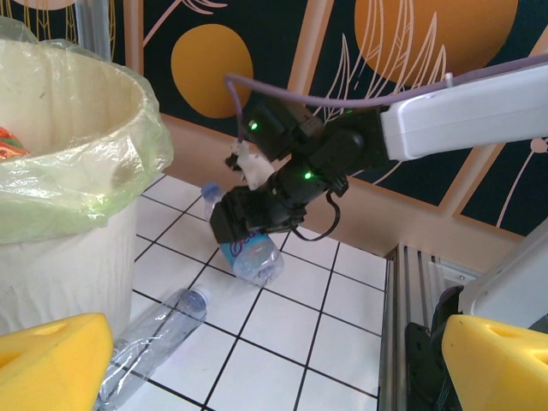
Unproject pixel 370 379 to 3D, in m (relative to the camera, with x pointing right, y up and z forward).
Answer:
(0.133, -0.234, 0.456)

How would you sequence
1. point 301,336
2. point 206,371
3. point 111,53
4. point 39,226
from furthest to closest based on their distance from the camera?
point 111,53, point 301,336, point 206,371, point 39,226

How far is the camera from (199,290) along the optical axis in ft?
1.518

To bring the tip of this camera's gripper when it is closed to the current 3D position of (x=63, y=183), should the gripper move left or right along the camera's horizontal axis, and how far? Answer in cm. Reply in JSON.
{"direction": "left", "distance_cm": 13.2}

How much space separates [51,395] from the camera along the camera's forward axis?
70 millimetres

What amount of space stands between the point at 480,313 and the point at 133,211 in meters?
0.375

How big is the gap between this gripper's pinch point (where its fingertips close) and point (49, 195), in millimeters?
183

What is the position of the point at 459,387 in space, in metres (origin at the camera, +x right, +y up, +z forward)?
(0.049, -0.047, 0.088)

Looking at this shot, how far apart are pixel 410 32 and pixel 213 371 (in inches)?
22.70

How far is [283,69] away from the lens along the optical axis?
625mm

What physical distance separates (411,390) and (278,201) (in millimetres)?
311

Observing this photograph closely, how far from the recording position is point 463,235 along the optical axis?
67.6 centimetres

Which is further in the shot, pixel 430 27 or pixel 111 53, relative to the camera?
pixel 111 53

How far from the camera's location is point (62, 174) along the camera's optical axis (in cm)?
20.9

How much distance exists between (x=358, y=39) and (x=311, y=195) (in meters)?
0.329

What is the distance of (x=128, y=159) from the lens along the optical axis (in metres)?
0.241

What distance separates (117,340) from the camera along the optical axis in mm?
404

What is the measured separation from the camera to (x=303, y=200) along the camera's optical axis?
0.407 meters

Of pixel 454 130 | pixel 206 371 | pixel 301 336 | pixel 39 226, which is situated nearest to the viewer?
pixel 39 226

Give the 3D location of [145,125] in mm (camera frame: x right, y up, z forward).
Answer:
(-102, 66, 270)

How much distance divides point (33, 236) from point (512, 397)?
255 millimetres

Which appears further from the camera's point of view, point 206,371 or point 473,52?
point 473,52

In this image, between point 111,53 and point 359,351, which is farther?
point 111,53

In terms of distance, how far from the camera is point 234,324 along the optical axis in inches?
18.93

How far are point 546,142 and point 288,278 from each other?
1.588ft

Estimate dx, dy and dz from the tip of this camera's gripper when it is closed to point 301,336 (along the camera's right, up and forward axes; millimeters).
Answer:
(41, -153, 394)

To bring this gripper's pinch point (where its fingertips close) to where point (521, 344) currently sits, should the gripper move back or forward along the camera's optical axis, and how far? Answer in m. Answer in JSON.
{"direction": "back", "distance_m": 0.021}
